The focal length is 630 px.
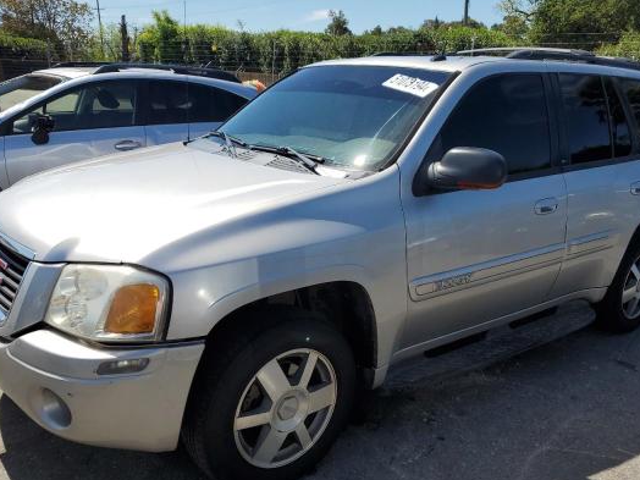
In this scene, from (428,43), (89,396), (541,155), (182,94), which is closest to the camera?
(89,396)

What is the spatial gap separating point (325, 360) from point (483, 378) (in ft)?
4.97

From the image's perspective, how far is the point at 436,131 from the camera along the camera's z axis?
2.99 m

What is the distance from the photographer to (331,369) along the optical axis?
8.79 feet

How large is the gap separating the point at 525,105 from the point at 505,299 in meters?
1.08

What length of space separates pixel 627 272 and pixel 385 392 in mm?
2045

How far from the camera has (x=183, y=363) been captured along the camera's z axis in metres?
2.21

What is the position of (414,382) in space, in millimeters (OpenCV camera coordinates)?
(454, 685, 3006)

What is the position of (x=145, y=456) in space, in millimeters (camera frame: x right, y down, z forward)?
(-795, 989, 2888)

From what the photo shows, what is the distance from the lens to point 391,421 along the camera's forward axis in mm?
3214

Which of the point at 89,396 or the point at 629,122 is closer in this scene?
the point at 89,396

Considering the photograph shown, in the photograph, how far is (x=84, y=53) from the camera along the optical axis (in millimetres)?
36928

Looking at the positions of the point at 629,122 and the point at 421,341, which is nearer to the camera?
the point at 421,341

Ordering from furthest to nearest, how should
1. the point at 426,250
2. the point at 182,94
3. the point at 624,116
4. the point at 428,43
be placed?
the point at 428,43, the point at 182,94, the point at 624,116, the point at 426,250

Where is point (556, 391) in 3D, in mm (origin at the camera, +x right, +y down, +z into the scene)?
(1383, 886, 3649)

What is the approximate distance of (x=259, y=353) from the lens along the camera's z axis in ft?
7.79

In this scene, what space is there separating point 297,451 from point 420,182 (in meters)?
1.30

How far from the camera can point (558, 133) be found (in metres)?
3.60

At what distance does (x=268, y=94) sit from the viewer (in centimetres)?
389

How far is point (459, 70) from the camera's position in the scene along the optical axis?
3243mm

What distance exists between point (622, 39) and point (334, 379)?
1608 cm

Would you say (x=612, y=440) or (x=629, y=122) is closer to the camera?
(x=612, y=440)

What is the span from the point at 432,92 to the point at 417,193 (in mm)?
604
